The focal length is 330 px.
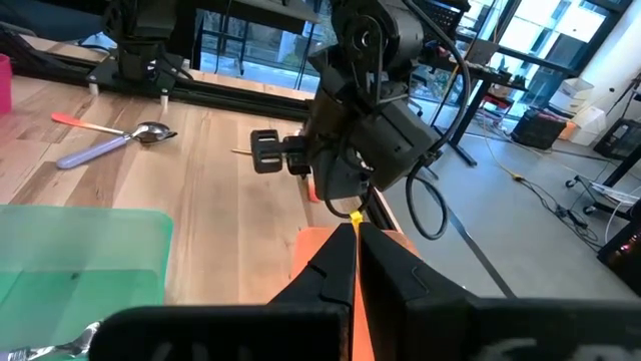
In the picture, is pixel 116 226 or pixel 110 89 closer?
pixel 116 226

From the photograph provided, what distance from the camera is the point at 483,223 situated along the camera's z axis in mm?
2254

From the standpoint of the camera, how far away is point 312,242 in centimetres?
31.5

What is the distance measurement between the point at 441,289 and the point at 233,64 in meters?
3.598

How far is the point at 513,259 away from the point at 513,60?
3542 millimetres

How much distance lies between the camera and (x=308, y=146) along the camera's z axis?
0.382 m

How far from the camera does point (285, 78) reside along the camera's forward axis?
11.135 feet

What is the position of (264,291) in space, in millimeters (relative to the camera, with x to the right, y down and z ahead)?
(-62, 111, 327)

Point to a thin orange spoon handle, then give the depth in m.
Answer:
(75, 121), 0.458 m

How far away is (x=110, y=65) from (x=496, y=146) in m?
3.851

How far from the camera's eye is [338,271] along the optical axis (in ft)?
0.228

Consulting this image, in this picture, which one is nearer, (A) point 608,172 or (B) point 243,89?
(B) point 243,89

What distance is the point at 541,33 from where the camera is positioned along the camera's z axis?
431.8 cm

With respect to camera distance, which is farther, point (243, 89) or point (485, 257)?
point (485, 257)

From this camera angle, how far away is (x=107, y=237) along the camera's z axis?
0.278m

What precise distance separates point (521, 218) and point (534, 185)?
2.709 feet

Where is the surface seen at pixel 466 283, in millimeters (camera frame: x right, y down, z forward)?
(733, 536, 1705)

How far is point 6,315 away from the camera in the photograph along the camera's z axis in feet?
0.800
